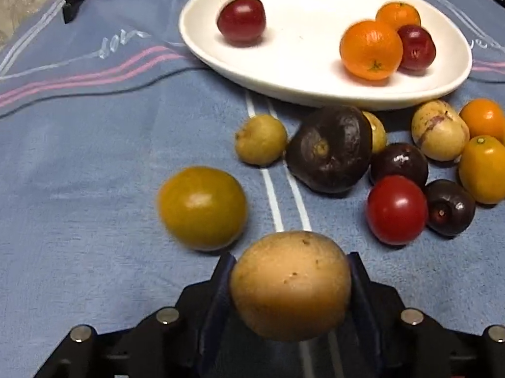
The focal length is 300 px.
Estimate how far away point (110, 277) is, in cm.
12.5
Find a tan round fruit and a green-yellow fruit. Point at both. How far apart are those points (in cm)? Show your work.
Tan round fruit: at (291, 286), depth ≈ 9.2 cm
Green-yellow fruit: at (203, 207), depth ≈ 11.8 cm
Gap in the image plane ≈ 4.2 cm
Depth gap = 11.8 − 9.2 = 2.6 cm
Distance = √(gap in the image plane² + depth gap²) = √(4.2² + 2.6²) = 4.9 cm
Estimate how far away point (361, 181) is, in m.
0.165
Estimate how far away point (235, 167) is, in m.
0.167
